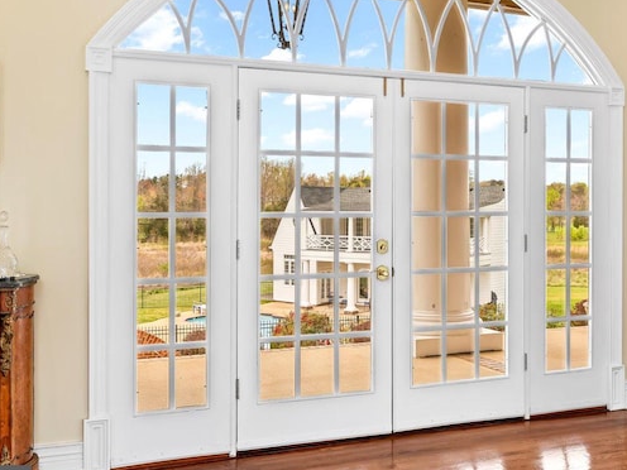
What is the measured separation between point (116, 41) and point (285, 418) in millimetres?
2190

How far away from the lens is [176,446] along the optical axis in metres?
3.79

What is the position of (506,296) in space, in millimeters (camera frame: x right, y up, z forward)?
(1205, -384, 4405)

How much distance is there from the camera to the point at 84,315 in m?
3.64

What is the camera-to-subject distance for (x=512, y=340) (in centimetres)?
441

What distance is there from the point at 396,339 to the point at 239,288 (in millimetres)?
981

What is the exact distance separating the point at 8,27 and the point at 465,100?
8.27 ft

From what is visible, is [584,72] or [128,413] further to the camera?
[584,72]

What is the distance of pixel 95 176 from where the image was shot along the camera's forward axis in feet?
11.9

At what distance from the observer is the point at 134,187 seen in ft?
12.1

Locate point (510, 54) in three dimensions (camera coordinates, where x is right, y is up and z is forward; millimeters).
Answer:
(1228, 1126, 4381)

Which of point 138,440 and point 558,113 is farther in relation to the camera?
point 558,113

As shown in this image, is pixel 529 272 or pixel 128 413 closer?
pixel 128 413

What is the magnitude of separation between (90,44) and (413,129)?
183 centimetres

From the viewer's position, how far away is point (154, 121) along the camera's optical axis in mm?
3729

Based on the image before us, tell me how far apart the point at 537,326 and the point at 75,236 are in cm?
281

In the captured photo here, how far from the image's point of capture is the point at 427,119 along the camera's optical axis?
4200 millimetres

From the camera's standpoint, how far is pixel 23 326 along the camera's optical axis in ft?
11.1

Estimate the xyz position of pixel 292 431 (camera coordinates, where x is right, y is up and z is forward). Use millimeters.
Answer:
(-114, -1091, 3981)

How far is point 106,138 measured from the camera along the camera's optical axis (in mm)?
3635

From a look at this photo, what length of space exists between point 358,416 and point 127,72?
2.27 meters
